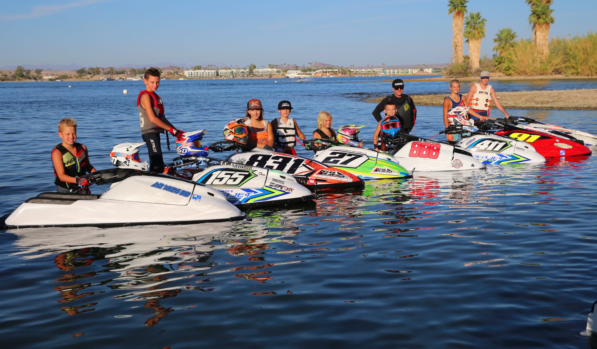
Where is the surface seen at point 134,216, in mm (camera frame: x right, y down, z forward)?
(-2496, 647, 7714)

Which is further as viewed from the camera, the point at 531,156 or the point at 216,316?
the point at 531,156

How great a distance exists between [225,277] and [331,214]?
10.8 ft

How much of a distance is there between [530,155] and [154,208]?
972 cm

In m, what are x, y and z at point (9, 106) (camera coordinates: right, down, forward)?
(-26.17, -6.11, 45.72)

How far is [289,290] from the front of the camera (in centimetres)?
535

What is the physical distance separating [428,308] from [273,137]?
6845 mm

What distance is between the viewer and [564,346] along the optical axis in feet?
13.5

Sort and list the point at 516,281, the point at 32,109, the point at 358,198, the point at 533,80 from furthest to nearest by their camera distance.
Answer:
1. the point at 533,80
2. the point at 32,109
3. the point at 358,198
4. the point at 516,281

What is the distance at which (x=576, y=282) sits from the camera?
5.35m

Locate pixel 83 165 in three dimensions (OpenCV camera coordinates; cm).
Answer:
(-343, -14, 810)

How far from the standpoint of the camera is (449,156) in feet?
39.7

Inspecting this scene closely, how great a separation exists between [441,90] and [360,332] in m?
60.8

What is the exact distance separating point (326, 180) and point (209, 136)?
11987 millimetres

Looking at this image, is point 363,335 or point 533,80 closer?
point 363,335

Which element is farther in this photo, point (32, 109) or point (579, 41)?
point (579, 41)

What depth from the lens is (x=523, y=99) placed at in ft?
108

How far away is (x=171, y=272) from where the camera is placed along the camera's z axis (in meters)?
5.89

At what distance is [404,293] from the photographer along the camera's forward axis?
5210mm

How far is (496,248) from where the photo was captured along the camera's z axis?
21.6ft

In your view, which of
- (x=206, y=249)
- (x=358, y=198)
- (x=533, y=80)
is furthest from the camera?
(x=533, y=80)

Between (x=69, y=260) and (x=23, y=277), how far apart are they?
61 centimetres

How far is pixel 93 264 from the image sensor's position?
627cm
